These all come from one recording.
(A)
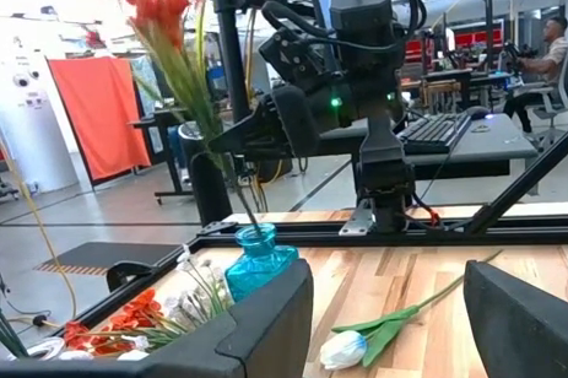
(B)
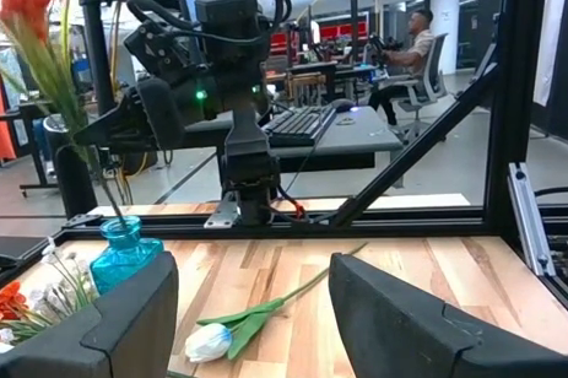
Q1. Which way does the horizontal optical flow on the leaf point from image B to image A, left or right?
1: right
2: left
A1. 1

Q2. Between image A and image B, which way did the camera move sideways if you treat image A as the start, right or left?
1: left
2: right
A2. 2

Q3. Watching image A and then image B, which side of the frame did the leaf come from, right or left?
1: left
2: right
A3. 2

